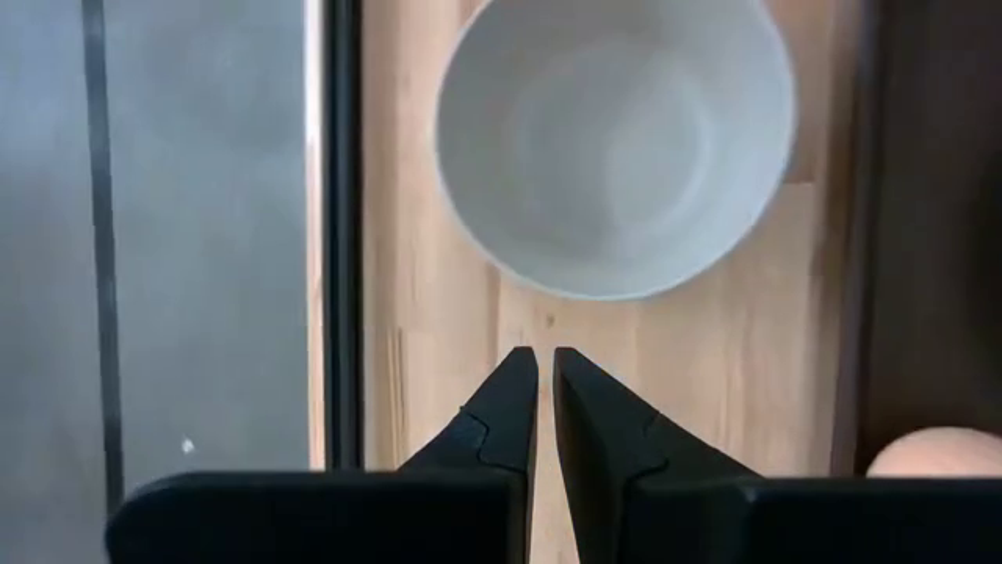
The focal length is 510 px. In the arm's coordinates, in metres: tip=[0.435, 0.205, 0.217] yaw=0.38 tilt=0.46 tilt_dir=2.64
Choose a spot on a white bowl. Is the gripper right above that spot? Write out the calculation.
White bowl: at (614, 122)
Going straight down, the gripper lands at: (625, 316)
Gap right in the picture ≈ -0.005 m
Gap up in the picture ≈ 0.114 m
Picture right, in the arm's axes = (cos(yaw), sin(yaw)) = (cos(0.38), sin(0.38)) = (0.929, 0.371)
Picture up, in the arm's axes = (-sin(yaw), cos(yaw)) = (-0.371, 0.929)
Move = gap right · picture right + gap up · picture up = -0.005 · (0.929, 0.371) + 0.114 · (-0.371, 0.929) = (-0.047, 0.104) m
Target = tip + move = (0.435, 0.205) + (-0.047, 0.104) = (0.388, 0.309) m
Length of the move = √((-0.047)² + 0.104²) = 0.114 m
Lined up (within 0.02 m)? 0.114 ≥ 0.02, so no
